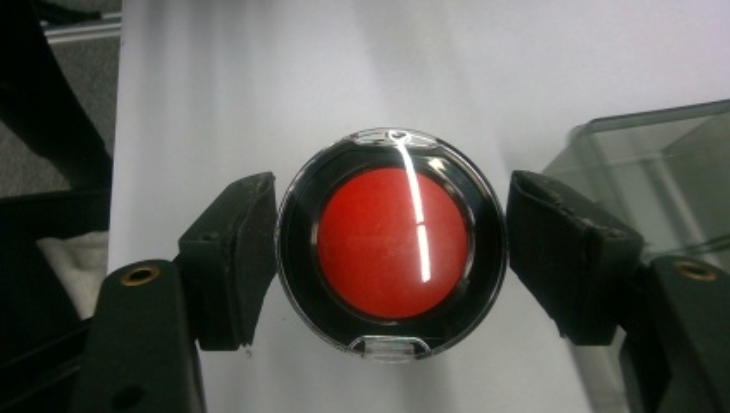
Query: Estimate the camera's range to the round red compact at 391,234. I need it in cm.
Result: About 9 cm
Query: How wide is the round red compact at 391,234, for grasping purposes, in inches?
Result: About 2 in
